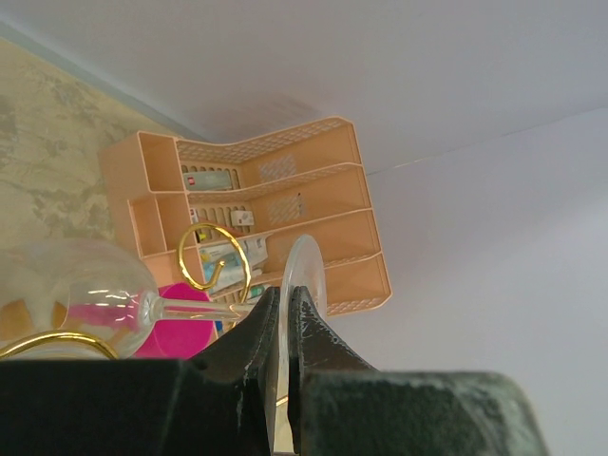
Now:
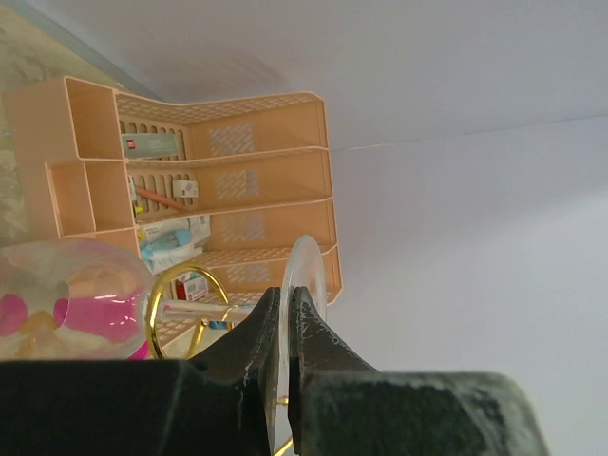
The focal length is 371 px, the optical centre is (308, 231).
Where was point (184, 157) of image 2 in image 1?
[240, 191]
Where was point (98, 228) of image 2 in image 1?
[168, 248]
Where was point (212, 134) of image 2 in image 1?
[261, 168]
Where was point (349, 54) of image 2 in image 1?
[368, 79]
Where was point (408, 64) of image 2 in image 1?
[426, 77]
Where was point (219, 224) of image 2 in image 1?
[274, 247]
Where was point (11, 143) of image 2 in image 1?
[104, 189]
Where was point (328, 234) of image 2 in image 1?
[371, 243]
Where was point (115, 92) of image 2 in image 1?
[175, 139]
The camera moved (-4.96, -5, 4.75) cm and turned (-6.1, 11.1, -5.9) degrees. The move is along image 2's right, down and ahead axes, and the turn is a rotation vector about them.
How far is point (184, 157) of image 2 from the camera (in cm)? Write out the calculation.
Match in image 1: (240, 191)
Lens distortion: small
Without the rotation = (240, 191) rotated by (6.1, -11.1, 5.9) degrees = (167, 136)
Disparity in y = 136 - 157 = -21 px
Pixels from centre = 136 - 231 = -95 px
Depth = (focal length × move down - pixels from centre × move ahead) / disparity = (371 × (-5) - (-95) × 4.75) / (-21) = (-1855 - (-451.25)) / (-21) = -1403.75 / (-21) = 66.8 cm
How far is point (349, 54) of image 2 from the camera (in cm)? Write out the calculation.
Match in image 1: (368, 79)
Lens distortion: small
Without the rotation = (368, 79) rotated by (6.1, -11.1, 5.9) degrees = (315, 37)
Disparity in x = 315 - 349 = -34 px
Pixels from centre = 315 - 308 = 7 px
Depth = (focal length × move right - pixels from centre × move ahead) / disparity = (371 × (-4.96) - 7 × 4.75) / (-34) = (-1840.16 - 33.25) / (-34) = -1873.41 / (-34) = 55.1 cm
